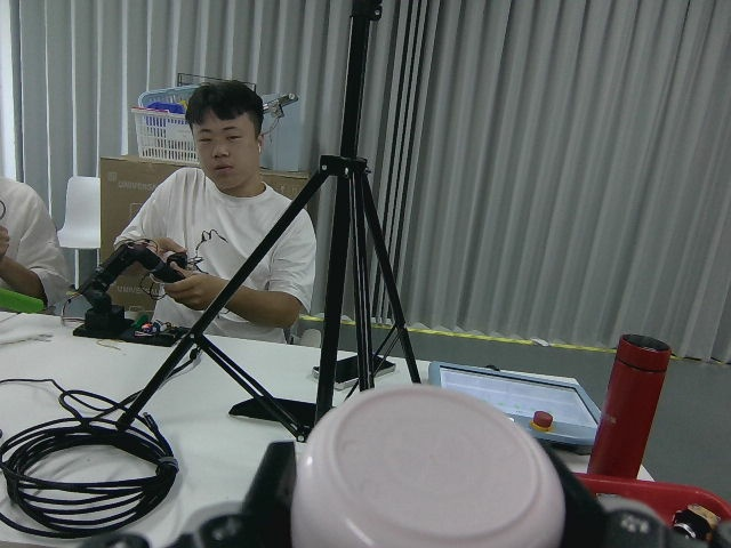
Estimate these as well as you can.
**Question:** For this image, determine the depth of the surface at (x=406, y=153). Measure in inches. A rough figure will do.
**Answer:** 128 inches

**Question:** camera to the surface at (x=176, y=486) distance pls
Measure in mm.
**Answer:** 659 millimeters

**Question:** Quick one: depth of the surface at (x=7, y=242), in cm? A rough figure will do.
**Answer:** 129 centimeters

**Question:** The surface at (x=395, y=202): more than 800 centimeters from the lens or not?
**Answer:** no

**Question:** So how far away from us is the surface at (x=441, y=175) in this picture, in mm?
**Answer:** 3308 millimeters

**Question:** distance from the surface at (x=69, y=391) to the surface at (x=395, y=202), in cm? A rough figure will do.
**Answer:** 266 centimeters

